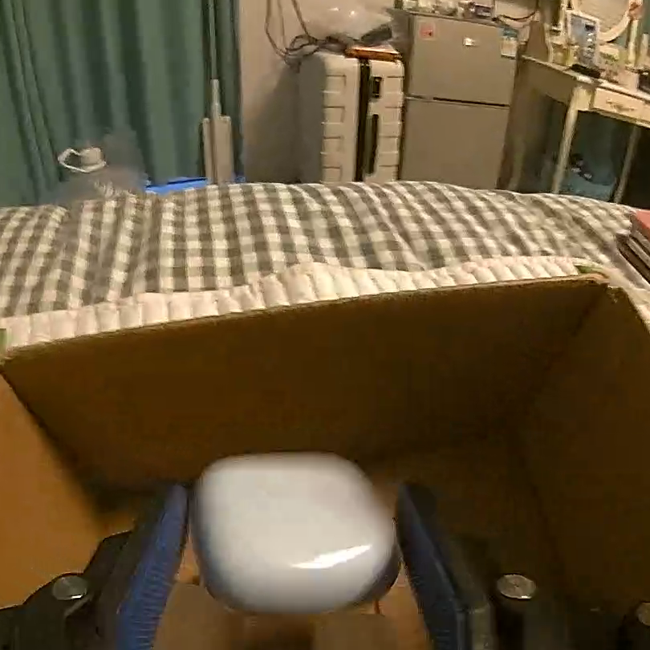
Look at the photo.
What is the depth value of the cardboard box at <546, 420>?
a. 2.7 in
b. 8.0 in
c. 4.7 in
b.
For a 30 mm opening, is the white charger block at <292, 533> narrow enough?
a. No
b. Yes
a.
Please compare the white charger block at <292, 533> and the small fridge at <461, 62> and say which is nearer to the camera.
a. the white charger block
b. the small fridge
a.
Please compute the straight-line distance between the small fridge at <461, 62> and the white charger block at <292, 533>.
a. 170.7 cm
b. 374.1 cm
a.
